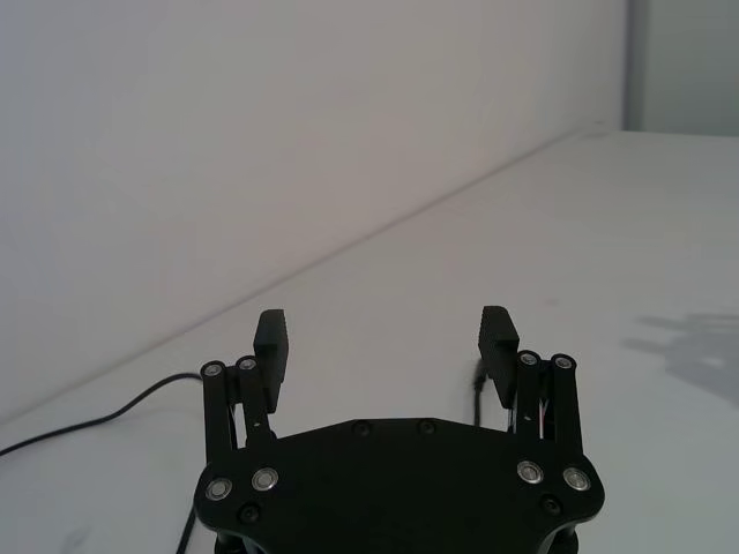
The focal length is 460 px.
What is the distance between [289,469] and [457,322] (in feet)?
1.027

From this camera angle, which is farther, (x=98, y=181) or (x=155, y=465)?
(x=98, y=181)

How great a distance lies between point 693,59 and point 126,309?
32.89 inches

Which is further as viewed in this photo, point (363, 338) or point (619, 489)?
point (363, 338)

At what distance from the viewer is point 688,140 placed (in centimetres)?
60.6

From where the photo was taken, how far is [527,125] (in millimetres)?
709

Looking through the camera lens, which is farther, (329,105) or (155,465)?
(329,105)

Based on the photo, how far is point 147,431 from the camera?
0.367 m

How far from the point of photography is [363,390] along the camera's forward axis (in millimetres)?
355

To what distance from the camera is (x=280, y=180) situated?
49.5 cm

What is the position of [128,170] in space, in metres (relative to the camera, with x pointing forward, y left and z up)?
(0.404, 0.215, 0.097)

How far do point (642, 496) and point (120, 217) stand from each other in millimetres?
443

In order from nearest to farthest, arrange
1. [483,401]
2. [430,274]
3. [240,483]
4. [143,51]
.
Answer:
[240,483], [483,401], [143,51], [430,274]

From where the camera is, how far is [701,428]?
0.839ft

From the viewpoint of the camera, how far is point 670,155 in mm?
582

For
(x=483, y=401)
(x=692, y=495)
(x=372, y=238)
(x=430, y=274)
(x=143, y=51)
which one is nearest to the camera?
(x=692, y=495)

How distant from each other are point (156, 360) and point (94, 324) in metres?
0.066

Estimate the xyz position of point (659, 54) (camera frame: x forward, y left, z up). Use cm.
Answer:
(70.5, -45.7, 35.1)

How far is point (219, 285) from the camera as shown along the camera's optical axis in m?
0.490

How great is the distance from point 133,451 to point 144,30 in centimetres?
34.7

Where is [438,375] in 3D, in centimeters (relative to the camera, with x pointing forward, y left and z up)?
(34.9, -5.4, -7.4)

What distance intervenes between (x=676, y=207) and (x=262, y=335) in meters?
0.481

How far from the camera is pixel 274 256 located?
0.520m
